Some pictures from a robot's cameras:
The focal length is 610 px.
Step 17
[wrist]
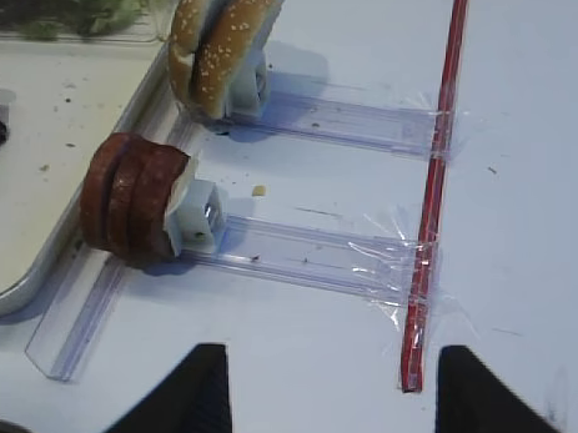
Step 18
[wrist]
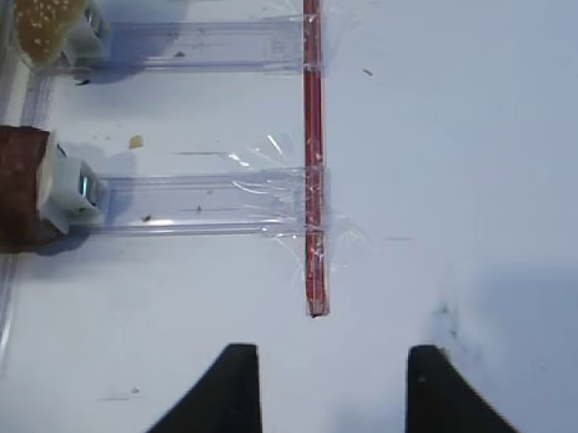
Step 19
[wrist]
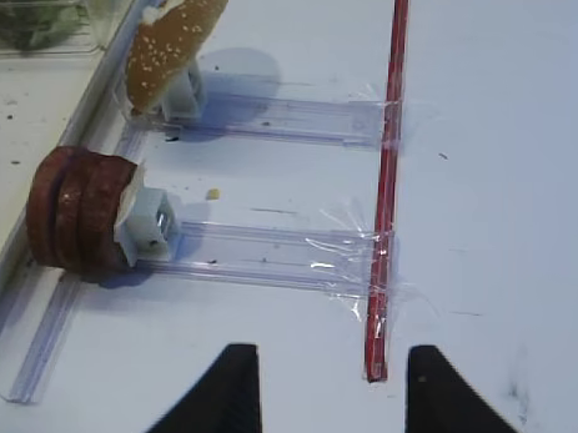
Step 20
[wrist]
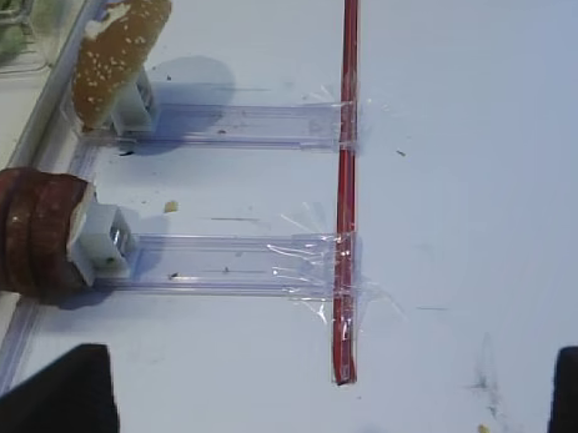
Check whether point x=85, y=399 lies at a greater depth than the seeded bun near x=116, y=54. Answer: no
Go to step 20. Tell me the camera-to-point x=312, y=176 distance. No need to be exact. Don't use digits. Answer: thirty-eight centimetres
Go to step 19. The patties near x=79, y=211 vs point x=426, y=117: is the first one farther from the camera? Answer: no
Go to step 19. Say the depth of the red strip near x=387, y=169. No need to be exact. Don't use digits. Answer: thirty-eight centimetres
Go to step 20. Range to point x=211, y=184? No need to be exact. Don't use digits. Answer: thirty-eight centimetres
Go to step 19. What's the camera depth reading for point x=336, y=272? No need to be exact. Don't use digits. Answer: thirty-three centimetres
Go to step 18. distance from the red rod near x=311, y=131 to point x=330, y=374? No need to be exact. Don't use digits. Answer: fourteen centimetres
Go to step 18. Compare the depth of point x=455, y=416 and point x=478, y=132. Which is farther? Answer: point x=478, y=132
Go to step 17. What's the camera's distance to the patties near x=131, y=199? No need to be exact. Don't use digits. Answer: thirty centimetres
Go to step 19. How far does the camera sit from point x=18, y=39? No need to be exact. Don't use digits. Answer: forty-five centimetres
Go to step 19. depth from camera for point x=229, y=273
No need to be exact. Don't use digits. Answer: thirty-four centimetres
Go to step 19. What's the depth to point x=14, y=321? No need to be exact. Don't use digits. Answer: thirty-three centimetres
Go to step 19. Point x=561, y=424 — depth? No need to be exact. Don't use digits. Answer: twenty-eight centimetres
